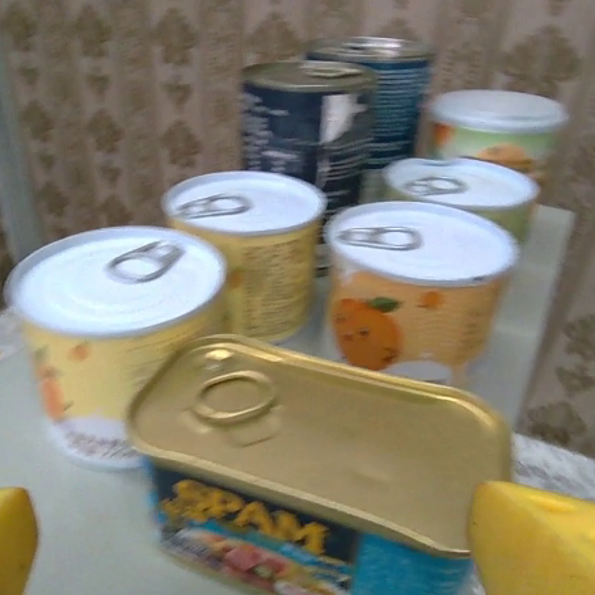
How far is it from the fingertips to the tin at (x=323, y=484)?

3.6 centimeters.

